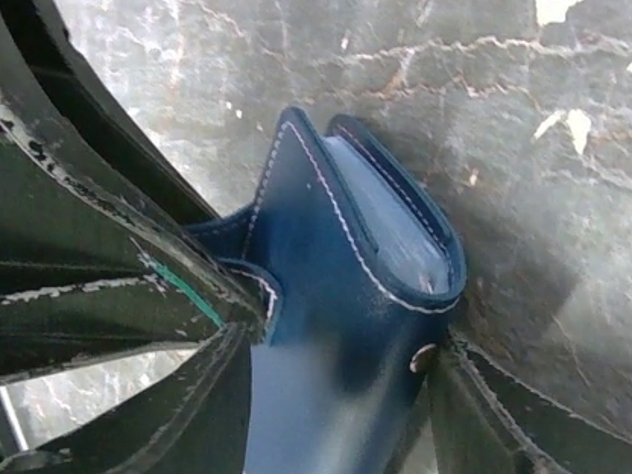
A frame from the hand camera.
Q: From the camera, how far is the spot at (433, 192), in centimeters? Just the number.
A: 15.3
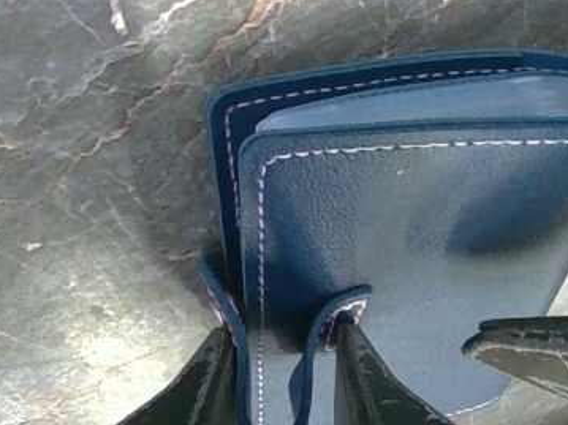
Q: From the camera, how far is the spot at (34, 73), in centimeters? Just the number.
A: 10.7
